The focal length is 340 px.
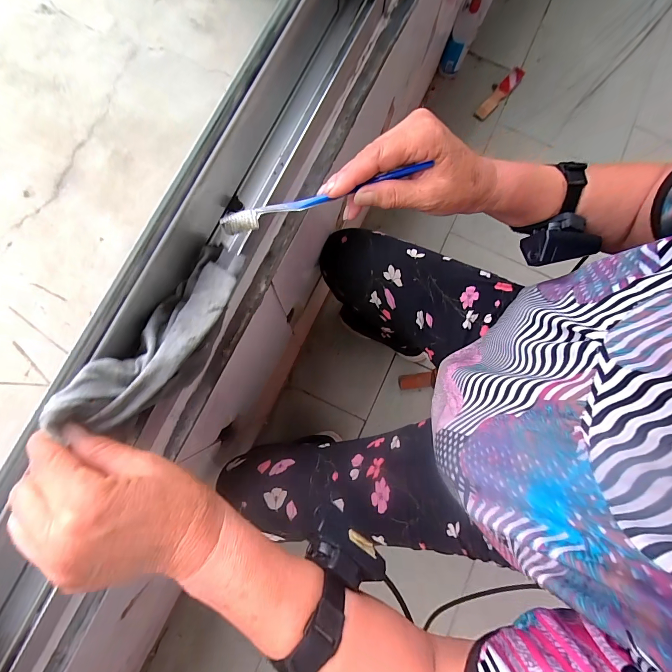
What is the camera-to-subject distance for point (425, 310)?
1.721 feet

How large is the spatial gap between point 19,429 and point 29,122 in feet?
3.653

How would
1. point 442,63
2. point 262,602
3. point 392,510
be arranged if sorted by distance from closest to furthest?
point 262,602 → point 392,510 → point 442,63

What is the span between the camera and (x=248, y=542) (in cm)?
23.3

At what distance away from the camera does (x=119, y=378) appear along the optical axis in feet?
0.813

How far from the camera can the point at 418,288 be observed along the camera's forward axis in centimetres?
51.7

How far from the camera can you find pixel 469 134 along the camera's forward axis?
1.116 meters

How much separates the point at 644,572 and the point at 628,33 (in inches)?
70.99

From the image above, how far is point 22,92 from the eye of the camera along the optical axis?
130.8 cm

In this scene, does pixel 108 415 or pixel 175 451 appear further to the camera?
pixel 175 451

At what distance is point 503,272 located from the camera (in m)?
1.058

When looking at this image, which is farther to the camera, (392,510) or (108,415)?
(392,510)

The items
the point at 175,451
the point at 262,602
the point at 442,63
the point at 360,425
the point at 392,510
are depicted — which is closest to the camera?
the point at 262,602

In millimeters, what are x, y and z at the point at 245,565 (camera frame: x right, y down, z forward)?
(-59, 150, 224)

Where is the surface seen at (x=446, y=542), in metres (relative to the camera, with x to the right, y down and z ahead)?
(0.149, 0.279, 0.465)

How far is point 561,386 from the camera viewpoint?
26.3 centimetres

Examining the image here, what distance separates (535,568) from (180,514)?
248mm

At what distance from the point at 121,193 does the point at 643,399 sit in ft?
5.004

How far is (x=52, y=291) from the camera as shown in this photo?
1.193 meters

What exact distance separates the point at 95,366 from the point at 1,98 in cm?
179.4

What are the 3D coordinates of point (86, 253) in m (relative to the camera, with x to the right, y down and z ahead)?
(-0.889, -0.293, 1.229)

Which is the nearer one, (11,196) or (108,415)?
(108,415)

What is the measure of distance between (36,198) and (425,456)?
1570 mm
